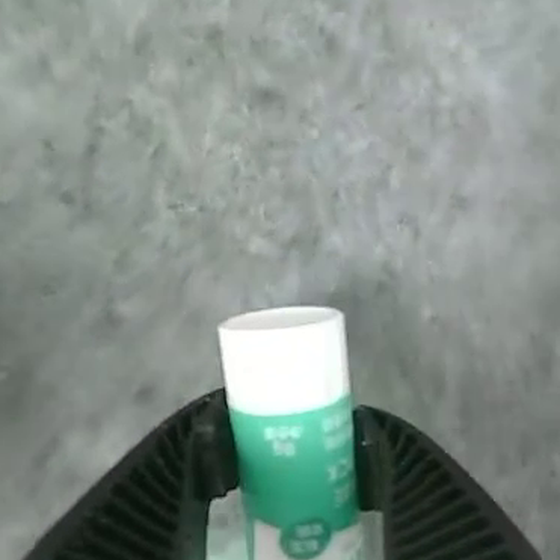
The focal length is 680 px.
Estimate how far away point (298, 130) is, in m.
0.138
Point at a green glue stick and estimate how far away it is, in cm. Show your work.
Position in the image: (302, 504)
Edges: (243, 496), (357, 485)
Span in pixels = √((357 − 243)² + (496 − 485)²) = 115 px
True span ≈ 2.0 cm
Depth = focal length × true span ÷ span in pixels = 680 × 2.0 ÷ 115 = 11.8 cm
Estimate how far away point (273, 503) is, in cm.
11.6
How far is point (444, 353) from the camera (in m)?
0.150
